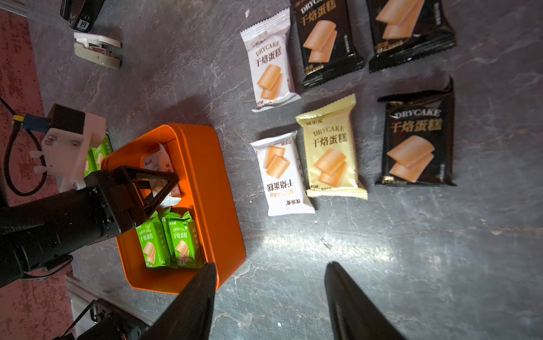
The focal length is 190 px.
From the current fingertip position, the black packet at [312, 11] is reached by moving 1.5 in right, 5.0 in up and 5.8 in forward.
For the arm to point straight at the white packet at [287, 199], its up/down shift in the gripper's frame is 1.2 in down.
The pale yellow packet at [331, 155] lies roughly 4.6 in from the fingertips.
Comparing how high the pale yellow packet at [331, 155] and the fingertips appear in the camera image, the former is higher.
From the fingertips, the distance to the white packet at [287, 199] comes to 4.4 in.
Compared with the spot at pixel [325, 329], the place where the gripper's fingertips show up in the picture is higher.
